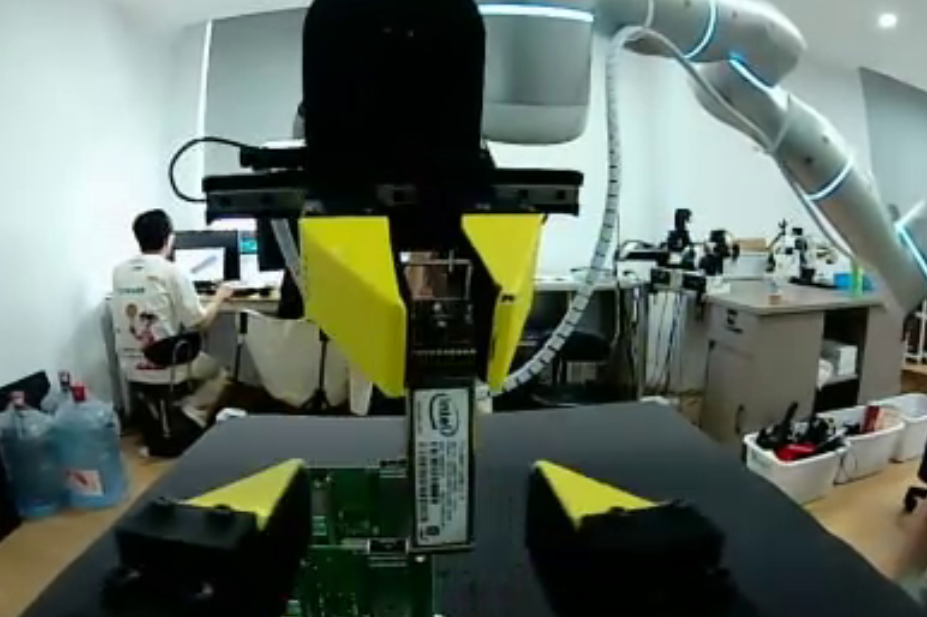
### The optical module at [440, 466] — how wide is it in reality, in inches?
0.5in, roughly.

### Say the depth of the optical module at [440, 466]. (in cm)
Close to 9.7cm.

